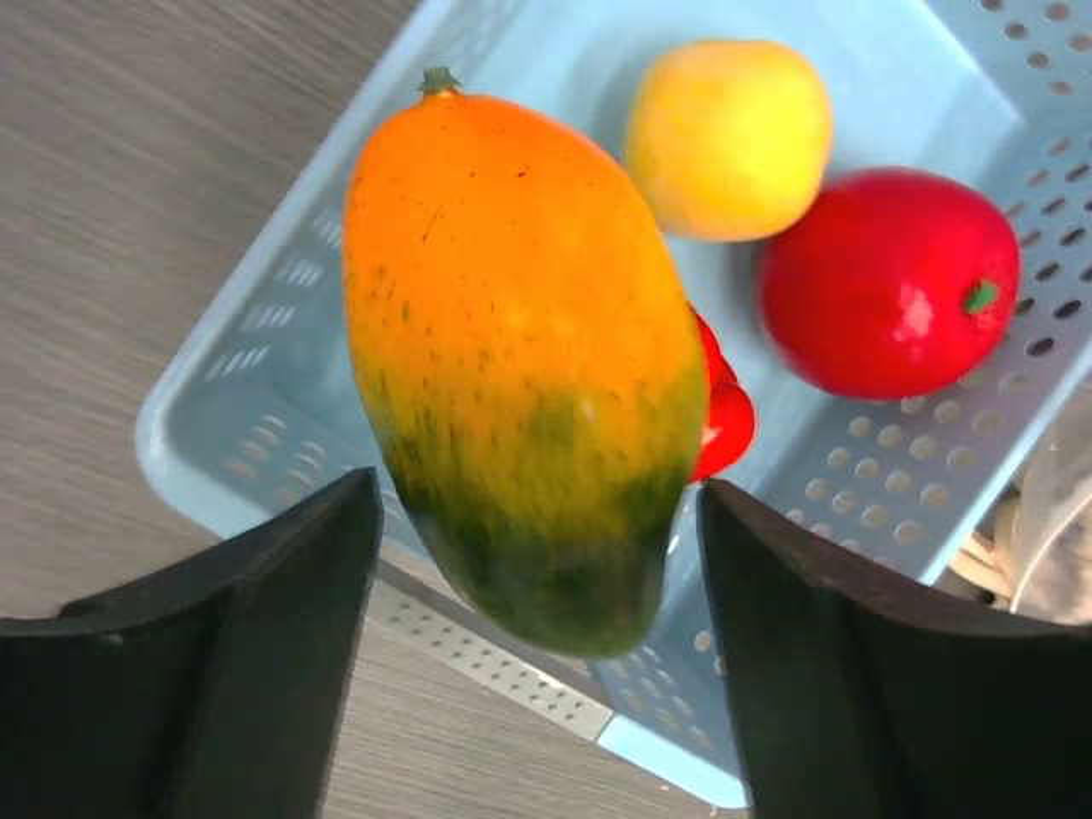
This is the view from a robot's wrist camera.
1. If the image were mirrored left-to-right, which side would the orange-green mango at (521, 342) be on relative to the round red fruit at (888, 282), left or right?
Right.
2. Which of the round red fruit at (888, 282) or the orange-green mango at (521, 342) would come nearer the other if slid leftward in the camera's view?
The round red fruit.
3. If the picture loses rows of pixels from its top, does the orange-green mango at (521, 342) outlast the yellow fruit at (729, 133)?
Yes.
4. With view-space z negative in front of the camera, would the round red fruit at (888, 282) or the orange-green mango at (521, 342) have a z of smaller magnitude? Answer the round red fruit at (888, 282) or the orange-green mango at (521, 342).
The orange-green mango.
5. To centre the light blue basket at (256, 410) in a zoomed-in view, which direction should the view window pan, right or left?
Left.
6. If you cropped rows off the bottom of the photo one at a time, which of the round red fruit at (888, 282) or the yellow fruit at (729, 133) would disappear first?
The round red fruit.
